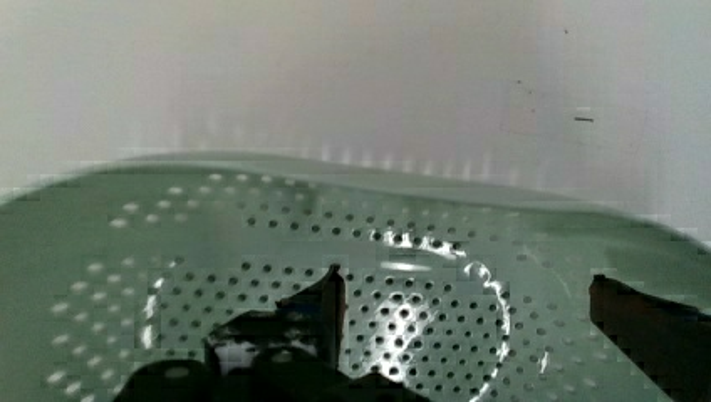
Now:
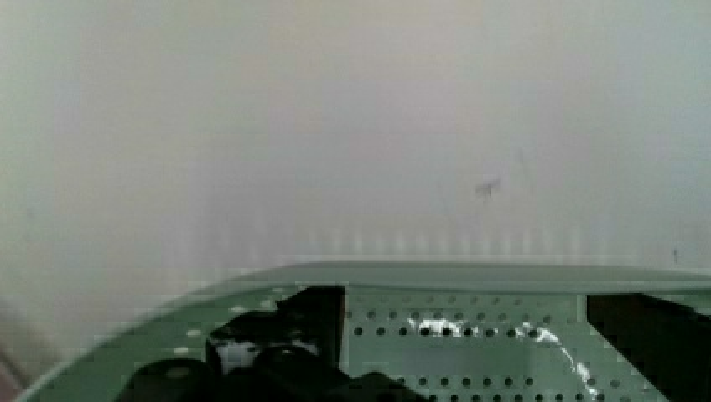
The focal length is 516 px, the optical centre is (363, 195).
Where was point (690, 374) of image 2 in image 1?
on the gripper
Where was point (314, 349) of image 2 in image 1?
on the gripper
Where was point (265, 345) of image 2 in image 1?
on the gripper
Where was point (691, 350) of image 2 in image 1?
on the gripper
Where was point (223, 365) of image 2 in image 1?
on the gripper
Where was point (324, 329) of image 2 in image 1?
on the gripper
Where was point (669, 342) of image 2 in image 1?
on the gripper
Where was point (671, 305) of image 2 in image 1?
on the gripper
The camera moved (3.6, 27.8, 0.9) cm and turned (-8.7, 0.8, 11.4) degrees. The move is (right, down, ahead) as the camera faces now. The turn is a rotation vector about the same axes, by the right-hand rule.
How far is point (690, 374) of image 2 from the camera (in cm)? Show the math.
Match in image 1: it moves with the camera, so can't triangulate
Depth ≈ 11.9 cm
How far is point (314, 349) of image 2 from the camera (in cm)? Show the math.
Match in image 1: it moves with the camera, so can't triangulate
Depth ≈ 11.2 cm
